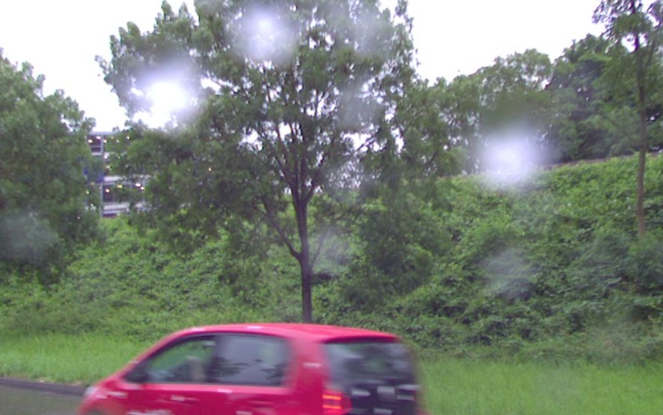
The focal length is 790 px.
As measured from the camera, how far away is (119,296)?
3139cm

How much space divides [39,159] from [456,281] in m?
14.5

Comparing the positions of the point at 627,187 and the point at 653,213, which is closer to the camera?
the point at 653,213

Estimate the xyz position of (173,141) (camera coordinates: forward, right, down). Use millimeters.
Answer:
(14801, -2964, -1189)

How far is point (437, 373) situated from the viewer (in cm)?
511

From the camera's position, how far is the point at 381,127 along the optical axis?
14.5 m

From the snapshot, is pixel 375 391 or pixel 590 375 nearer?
pixel 375 391

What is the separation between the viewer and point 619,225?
21.7m

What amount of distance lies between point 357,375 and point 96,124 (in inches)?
930

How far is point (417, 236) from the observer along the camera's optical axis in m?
14.8

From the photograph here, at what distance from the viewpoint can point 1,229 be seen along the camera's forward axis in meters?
24.2

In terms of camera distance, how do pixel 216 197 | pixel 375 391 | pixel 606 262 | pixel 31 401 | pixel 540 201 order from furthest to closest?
1. pixel 540 201
2. pixel 606 262
3. pixel 31 401
4. pixel 216 197
5. pixel 375 391

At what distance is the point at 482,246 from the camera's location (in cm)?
2239

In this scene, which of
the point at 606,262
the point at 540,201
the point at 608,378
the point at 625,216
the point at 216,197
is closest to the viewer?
the point at 608,378

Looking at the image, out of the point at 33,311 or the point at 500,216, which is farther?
the point at 33,311

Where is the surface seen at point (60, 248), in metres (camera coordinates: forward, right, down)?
(24.53, -8.57, 1.26)

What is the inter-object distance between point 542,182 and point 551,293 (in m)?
6.80

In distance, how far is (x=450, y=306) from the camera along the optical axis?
68.6 feet

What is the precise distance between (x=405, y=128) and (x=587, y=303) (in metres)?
6.14

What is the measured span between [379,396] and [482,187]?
2320cm

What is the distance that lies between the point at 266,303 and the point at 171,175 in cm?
1081

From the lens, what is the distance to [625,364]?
1521 cm

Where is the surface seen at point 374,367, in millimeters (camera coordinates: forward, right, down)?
(5540, 301, 1105)
